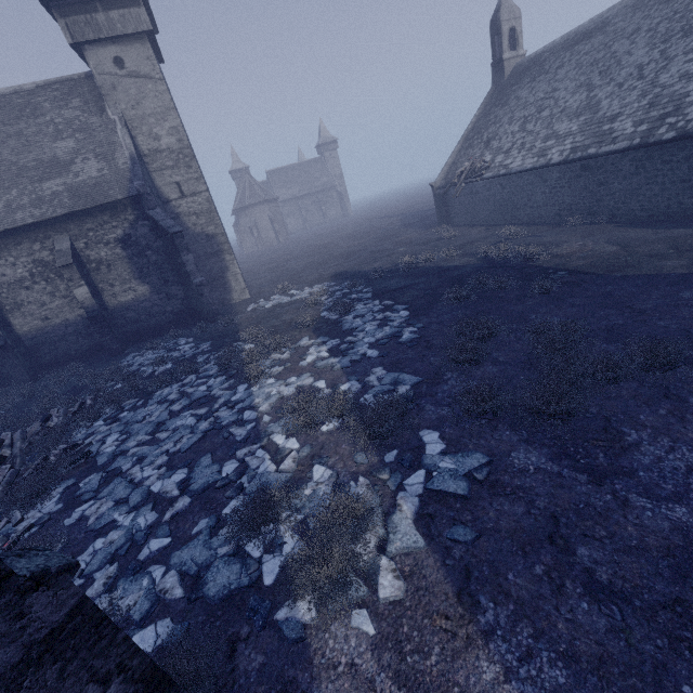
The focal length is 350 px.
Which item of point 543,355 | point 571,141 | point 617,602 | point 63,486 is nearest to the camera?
point 617,602

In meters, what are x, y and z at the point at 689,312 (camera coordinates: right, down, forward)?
(7.24, -0.72, 7.32)

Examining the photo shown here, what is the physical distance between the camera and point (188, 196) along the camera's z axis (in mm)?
19656

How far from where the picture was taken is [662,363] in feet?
19.7

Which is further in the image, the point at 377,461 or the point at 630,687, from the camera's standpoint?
the point at 377,461

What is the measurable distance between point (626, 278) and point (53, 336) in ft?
79.5

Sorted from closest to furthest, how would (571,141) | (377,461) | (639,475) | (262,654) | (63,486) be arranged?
(262,654), (639,475), (377,461), (63,486), (571,141)

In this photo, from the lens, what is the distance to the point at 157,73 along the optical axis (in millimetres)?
17594

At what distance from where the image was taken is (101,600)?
178 inches

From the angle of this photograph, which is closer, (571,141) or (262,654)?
(262,654)

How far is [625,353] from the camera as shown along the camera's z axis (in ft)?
19.8

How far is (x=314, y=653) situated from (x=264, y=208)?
6144 cm

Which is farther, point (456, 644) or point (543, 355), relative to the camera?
point (543, 355)

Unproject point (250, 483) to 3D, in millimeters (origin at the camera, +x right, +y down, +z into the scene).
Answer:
(-1683, 2406, 6086)

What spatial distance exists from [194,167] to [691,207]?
2257cm

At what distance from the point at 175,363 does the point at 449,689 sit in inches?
533

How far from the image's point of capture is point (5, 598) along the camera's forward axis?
2.27 m

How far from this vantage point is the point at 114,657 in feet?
9.21

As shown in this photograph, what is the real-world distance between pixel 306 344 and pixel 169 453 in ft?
17.3

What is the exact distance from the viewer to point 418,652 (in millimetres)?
3355

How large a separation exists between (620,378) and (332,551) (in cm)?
554

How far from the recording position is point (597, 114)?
15.7m

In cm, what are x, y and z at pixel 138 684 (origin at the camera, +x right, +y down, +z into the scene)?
(-178, 288, 295)
